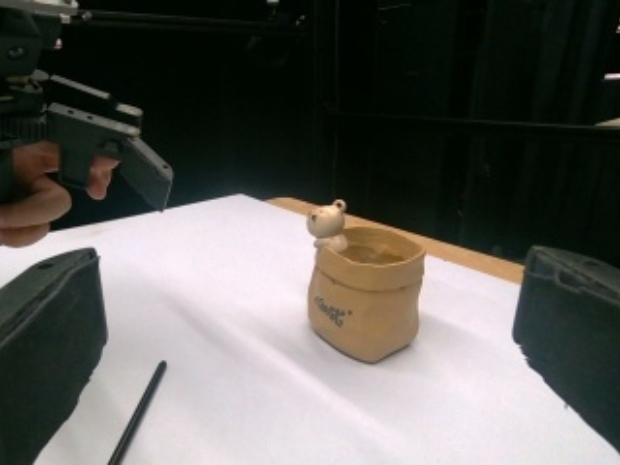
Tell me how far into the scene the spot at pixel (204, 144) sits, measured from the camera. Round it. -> 1.39 meters
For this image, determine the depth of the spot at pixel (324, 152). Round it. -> 1.60 meters
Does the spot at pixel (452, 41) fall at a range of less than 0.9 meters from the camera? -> no
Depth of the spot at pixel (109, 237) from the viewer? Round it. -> 0.53 meters
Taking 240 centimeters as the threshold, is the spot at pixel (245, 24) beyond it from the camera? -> no
